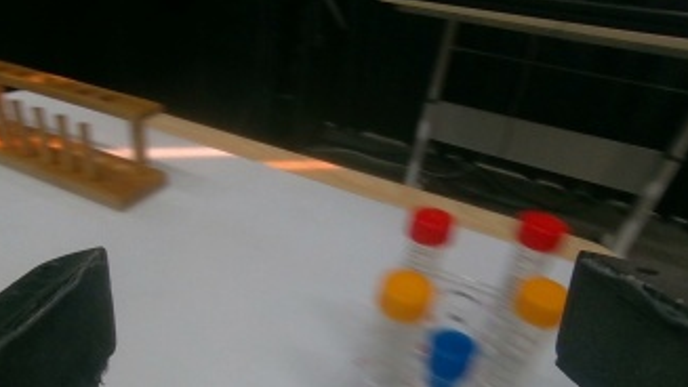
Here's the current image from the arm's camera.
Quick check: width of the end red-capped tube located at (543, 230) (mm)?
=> Measured across, the end red-capped tube located at (543, 230) comes to 19 mm.
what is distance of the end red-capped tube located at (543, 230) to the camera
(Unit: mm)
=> The photo places the end red-capped tube located at (543, 230) at a depth of 208 mm.
